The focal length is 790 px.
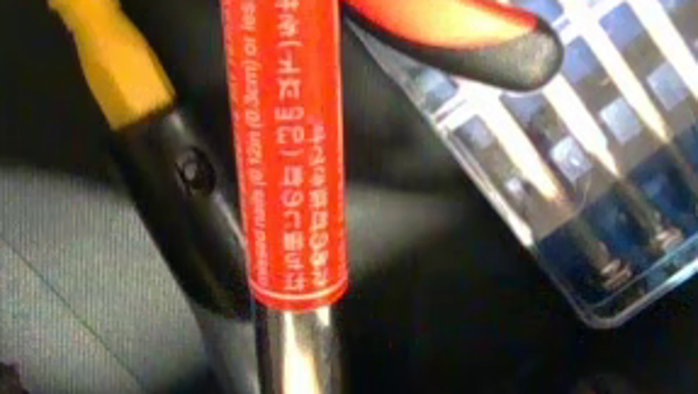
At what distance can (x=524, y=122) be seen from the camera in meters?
0.131

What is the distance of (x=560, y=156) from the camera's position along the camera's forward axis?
0.133 m

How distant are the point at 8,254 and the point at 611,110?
4.18 inches

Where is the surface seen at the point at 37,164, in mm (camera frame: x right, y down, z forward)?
(-53, -6, 132)

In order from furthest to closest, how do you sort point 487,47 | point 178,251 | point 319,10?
point 178,251
point 487,47
point 319,10

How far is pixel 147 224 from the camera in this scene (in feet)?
0.411

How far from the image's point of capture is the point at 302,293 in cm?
8.0

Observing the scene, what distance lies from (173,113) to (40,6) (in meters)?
0.030

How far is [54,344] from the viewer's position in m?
0.143

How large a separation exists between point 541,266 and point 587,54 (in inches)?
1.44

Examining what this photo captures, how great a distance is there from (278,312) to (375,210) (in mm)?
59

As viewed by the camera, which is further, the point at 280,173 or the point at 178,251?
the point at 178,251

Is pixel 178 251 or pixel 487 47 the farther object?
pixel 178 251

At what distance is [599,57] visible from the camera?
0.129 m

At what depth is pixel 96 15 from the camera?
116mm

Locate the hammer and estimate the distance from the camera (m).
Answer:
[266,62], 0.071 m

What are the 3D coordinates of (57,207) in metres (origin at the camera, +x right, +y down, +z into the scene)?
(-0.051, 0.002, 0.135)

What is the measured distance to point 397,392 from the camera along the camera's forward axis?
150 mm
